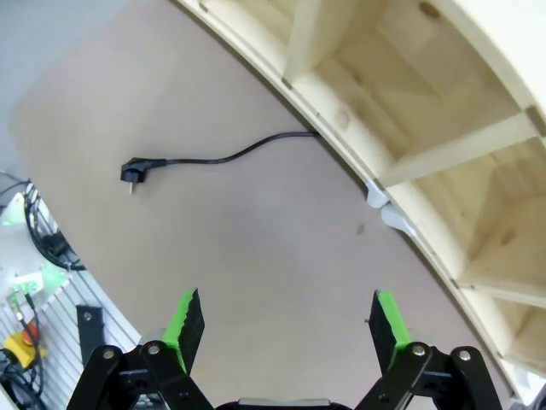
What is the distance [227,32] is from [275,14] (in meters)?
0.076

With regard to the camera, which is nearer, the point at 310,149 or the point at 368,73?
the point at 368,73

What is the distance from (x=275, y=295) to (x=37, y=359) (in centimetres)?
56.4

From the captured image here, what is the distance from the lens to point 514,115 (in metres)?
0.144

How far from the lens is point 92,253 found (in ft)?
1.381

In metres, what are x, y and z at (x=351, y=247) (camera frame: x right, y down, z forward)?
(0.117, 0.052, 0.448)

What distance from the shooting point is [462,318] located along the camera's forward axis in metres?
0.453

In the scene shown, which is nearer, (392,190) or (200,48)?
(392,190)

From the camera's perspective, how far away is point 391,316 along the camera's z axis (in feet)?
0.357

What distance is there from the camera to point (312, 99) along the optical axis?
1.274 feet

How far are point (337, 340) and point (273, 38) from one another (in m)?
0.454

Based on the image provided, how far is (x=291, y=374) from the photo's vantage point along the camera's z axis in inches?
16.84

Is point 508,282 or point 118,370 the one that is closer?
point 118,370

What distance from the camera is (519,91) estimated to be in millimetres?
130

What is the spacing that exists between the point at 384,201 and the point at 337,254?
104 millimetres

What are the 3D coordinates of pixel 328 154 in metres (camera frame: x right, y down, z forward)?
(0.082, -0.088, 0.456)

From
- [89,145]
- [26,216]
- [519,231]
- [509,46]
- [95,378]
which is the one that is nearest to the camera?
[95,378]

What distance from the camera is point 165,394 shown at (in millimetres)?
72

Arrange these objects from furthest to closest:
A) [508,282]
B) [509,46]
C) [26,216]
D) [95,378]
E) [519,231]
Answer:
[26,216] → [519,231] → [508,282] → [509,46] → [95,378]

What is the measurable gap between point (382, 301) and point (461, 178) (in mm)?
370

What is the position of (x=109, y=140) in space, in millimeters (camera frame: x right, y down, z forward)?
(-262, -115, 437)

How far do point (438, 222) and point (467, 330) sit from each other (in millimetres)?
241

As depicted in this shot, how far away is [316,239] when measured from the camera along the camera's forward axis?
17.56 inches
